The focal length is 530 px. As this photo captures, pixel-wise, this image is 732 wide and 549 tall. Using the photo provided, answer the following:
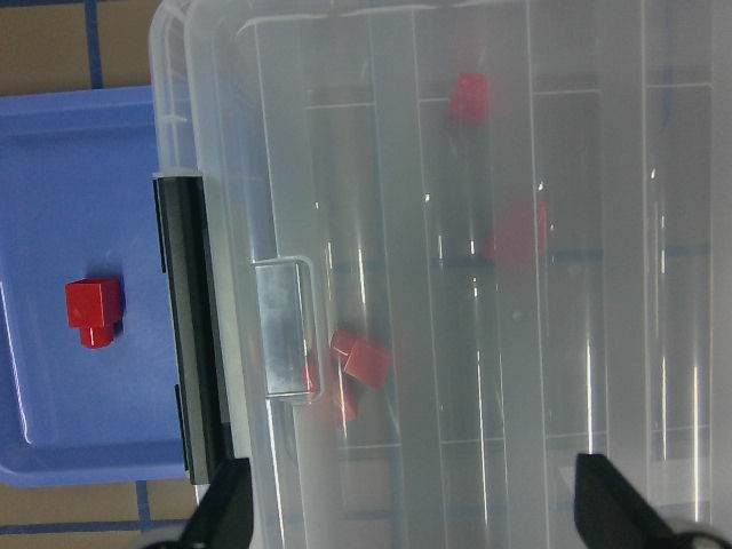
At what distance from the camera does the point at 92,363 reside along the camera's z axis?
47.7 centimetres

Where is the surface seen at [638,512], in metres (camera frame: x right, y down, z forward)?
(0.058, 0.051, 0.114)

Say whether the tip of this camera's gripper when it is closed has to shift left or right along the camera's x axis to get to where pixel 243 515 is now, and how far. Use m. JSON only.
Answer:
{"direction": "left", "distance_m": 0.045}

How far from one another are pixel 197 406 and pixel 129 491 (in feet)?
0.872

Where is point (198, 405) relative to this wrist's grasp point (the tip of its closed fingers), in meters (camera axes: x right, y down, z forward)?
(-0.108, 0.015, 0.138)

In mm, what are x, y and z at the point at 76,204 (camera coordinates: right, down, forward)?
(-254, -63, 459)

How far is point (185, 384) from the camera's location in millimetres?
297

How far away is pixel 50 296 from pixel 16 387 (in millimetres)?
90

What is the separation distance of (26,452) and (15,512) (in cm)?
7.1

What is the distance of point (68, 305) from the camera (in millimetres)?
440

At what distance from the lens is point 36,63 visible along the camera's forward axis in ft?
1.463

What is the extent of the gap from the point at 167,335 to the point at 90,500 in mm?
179

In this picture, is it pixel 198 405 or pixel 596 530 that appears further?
pixel 198 405

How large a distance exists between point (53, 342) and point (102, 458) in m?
0.113

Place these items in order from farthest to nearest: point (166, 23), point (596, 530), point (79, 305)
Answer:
point (79, 305)
point (166, 23)
point (596, 530)

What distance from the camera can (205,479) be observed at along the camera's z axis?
0.302 meters

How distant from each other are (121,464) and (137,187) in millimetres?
246

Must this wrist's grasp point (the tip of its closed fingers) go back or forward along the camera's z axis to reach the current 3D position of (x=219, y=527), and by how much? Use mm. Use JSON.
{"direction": "back", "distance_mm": 45}

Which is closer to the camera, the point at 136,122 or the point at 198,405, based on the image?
the point at 198,405

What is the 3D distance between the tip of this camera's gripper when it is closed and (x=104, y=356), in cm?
40.3

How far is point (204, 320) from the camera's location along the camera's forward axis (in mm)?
296

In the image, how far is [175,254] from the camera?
0.946 feet

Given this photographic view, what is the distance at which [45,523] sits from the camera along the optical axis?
50.0 centimetres

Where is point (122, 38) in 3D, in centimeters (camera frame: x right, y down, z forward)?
(-20.6, -20.0, 44.3)

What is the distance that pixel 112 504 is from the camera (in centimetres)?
49.7

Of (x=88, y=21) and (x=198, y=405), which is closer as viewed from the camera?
(x=198, y=405)

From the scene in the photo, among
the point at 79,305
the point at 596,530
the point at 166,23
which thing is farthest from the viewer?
the point at 79,305
